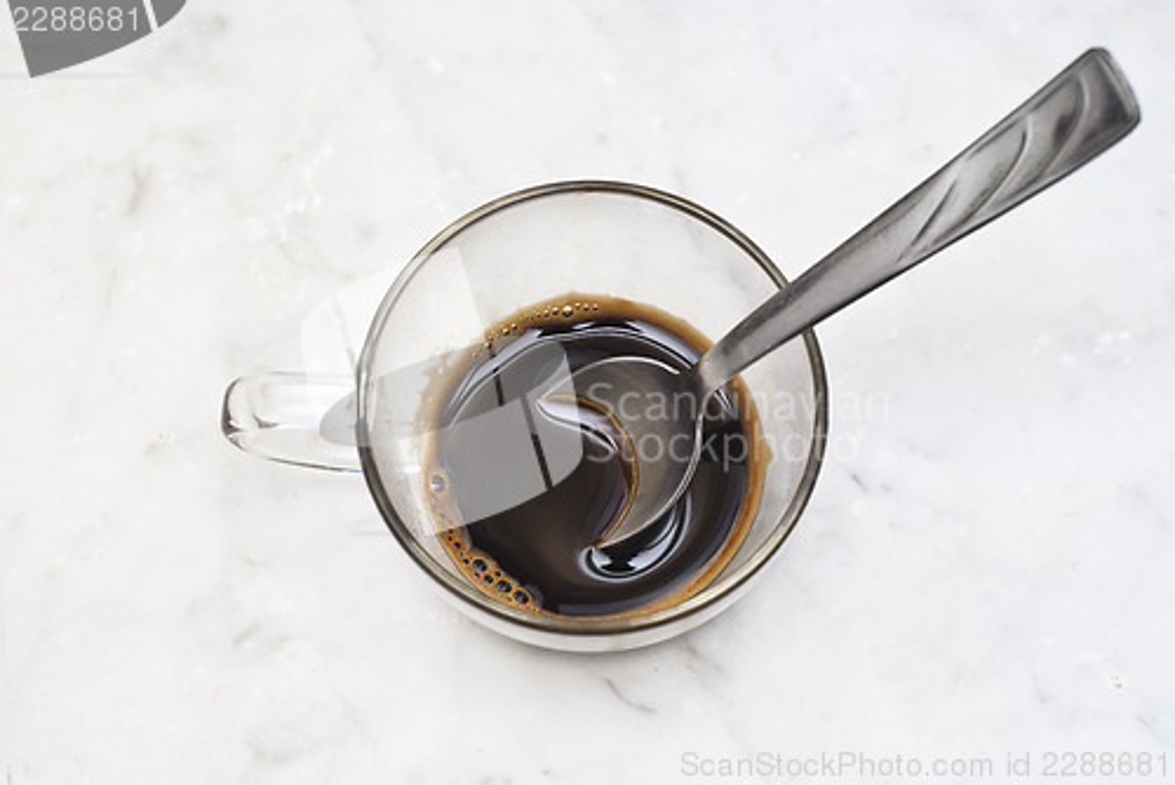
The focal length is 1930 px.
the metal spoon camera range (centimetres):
27.2
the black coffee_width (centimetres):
5.8
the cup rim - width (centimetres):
7.2
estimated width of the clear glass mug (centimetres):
7.6
